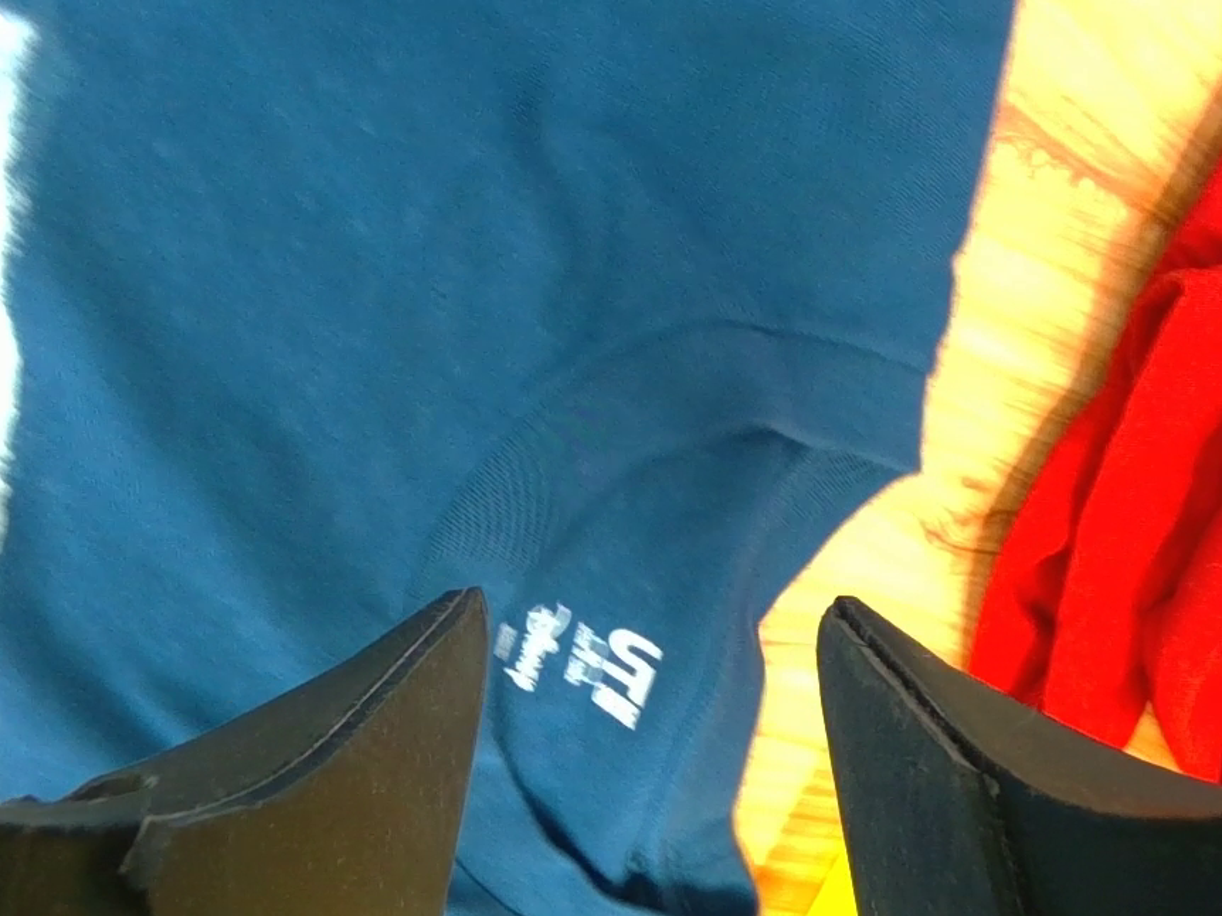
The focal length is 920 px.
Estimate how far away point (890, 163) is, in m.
0.189
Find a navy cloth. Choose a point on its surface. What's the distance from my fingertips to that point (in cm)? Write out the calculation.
Where the fingertips would meet: pixel (648, 613), depth ≈ 14.9 cm
Navy cloth: pixel (484, 264), depth ≈ 18.0 cm
Ahead = object depth - fingertip depth = 18.0 - 14.9 = 3.1 cm
Right of the fingertips ≈ -3.2 cm
Down from the fingertips ≈ -6.5 cm
Total distance = sqrt(ahead^2 + right^2 + down^2) = sqrt(3.1^2 + (-3.2)^2 + (-6.5)^2) = 7.9 cm
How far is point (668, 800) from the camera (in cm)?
22.9
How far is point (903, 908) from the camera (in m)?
0.098
